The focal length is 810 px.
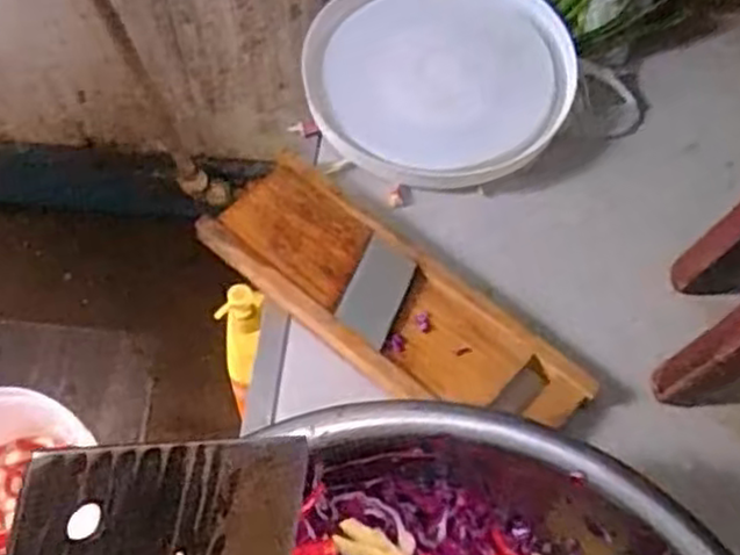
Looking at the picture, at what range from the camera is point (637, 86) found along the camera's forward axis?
2.378 ft

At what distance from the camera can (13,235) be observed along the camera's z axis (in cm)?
132.4

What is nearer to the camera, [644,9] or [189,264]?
[644,9]

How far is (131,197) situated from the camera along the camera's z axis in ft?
4.150

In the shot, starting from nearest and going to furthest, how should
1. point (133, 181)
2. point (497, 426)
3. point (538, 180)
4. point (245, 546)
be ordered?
point (245, 546), point (497, 426), point (538, 180), point (133, 181)

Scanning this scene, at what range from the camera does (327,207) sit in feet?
2.073

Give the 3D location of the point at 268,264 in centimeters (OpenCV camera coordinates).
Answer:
(-7.5, -1.0, 60.6)

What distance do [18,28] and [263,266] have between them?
1.997 ft

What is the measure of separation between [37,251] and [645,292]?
1026 millimetres

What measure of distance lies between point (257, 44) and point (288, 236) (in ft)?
1.391

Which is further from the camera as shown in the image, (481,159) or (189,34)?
(189,34)

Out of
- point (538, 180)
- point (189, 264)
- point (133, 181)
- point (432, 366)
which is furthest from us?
point (189, 264)

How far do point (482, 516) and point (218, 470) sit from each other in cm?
28.7

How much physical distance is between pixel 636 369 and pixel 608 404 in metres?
0.080

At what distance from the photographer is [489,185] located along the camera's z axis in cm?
67.3

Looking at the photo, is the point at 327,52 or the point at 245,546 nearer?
the point at 245,546

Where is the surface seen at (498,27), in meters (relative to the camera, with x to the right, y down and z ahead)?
(0.111, -0.216, 0.701)

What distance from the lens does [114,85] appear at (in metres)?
1.051

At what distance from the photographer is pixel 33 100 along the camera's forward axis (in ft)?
3.587

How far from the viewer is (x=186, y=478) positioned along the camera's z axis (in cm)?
22.9

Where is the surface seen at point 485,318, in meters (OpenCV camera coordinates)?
(0.085, 0.030, 0.603)

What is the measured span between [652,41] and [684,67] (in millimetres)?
38

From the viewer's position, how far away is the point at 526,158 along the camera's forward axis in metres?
0.677
